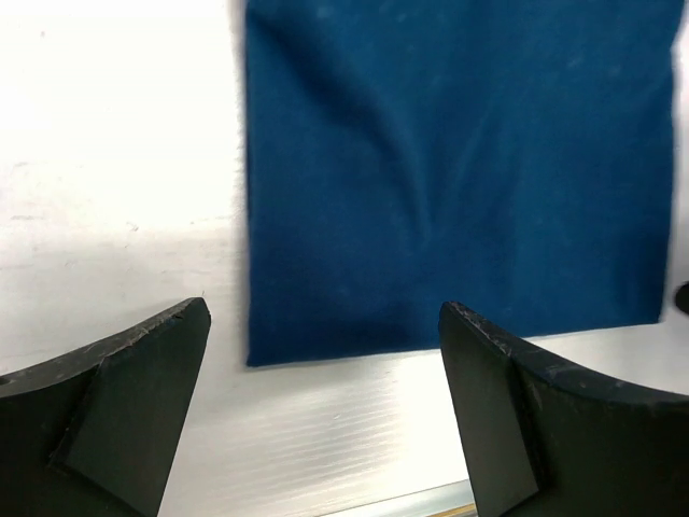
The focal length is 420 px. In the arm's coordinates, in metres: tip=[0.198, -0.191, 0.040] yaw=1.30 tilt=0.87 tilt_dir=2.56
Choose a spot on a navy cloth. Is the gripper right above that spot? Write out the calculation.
Navy cloth: pixel (469, 151)
Going straight down, the gripper lands at: (305, 300)
Gap right in the image ≈ 0.075 m
Gap up in the image ≈ 0.063 m
Image right, in the arm's axes = (cos(yaw), sin(yaw)) = (cos(1.30), sin(1.30)) = (0.267, 0.964)
Image up, in the arm's axes = (-sin(yaw), cos(yaw)) = (-0.964, 0.267)
Move = gap right × image right + gap up × image up = 0.075 × (0.267, 0.964) + 0.063 × (-0.964, 0.267) = (-0.041, 0.089) m
Goal = tip + move = (0.198, -0.191) + (-0.041, 0.089) = (0.157, -0.102) m
Distance to move = √((-0.041)² + 0.089²) = 0.098 m
Lined up (within 0.02 m)? 0.098 ≥ 0.02, so no
